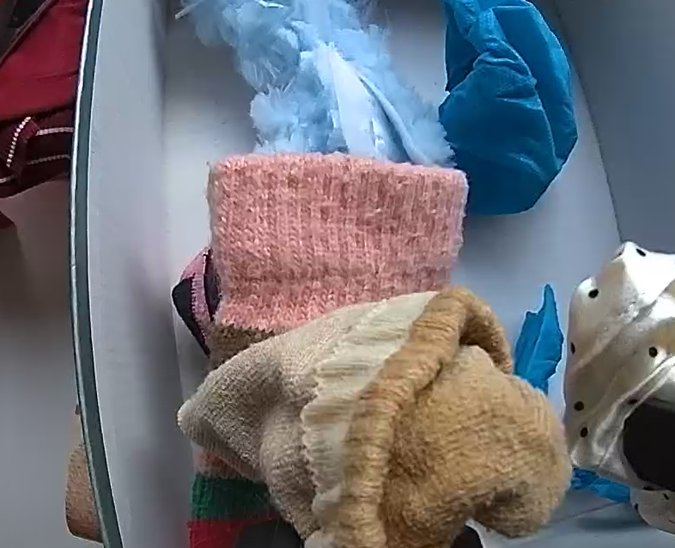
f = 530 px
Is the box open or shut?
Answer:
open
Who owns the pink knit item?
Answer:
can't tell from the photo
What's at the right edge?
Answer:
shiny white fabric with black dots
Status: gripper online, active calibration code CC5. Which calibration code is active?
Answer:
CC5
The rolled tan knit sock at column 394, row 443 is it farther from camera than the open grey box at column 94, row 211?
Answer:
No.
